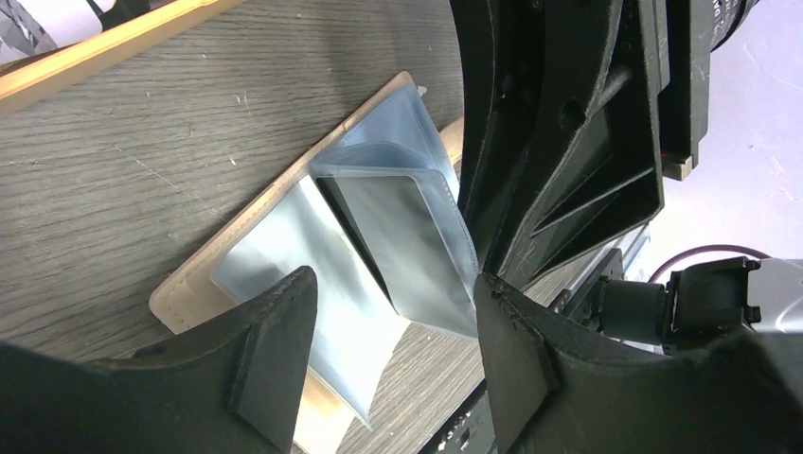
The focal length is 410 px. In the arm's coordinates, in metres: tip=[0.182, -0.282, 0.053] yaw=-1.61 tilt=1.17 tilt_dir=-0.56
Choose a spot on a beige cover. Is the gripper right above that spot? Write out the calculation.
Beige cover: pixel (187, 300)
Going straight down, the gripper lands at: (333, 274)
Error right in the image ≈ -0.056 m
Error up in the image ≈ -0.006 m
Image right, in the arm's axes = (cos(yaw), sin(yaw)) = (cos(-1.61), sin(-1.61)) = (-0.039, -0.999)
Image up, in the arm's axes = (-sin(yaw), cos(yaw)) = (0.999, -0.039)
Move = error right * image right + error up * image up = -0.056 * (-0.039, -0.999) + (-0.006) * (0.999, -0.039) = (-0.004, 0.056) m
Goal = tip + move = (0.182, -0.282) + (-0.004, 0.056) = (0.178, -0.226) m
Distance to move = sqrt((-0.004)^2 + 0.056^2) = 0.056 m
Lined up (within 0.02 m)? 0.056 >= 0.02, so no
